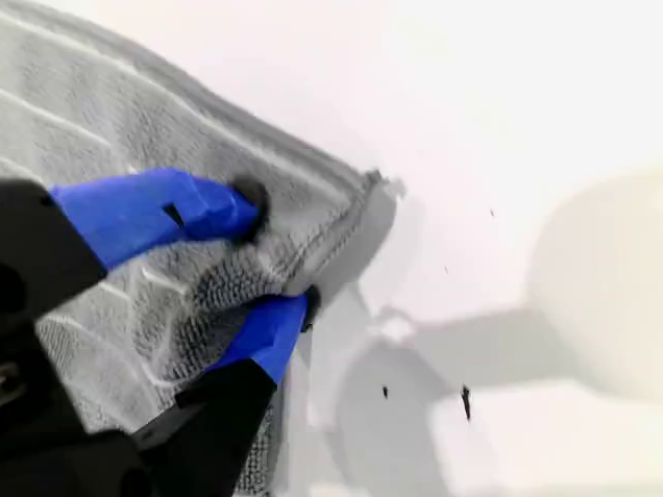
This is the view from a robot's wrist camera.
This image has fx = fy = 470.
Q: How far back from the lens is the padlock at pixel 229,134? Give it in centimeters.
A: Padlock not visible.
Q: Any towel in view?
A: Yep.
